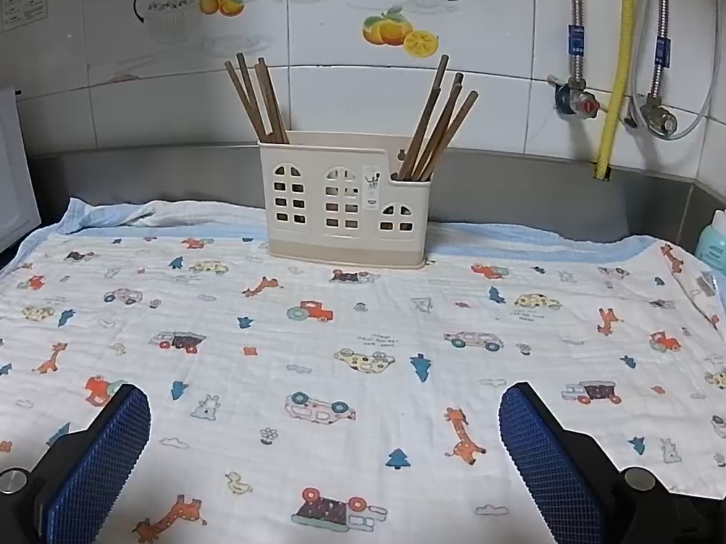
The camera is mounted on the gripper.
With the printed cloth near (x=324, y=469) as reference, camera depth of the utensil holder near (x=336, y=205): farther.
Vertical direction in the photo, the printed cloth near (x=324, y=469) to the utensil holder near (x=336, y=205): up.
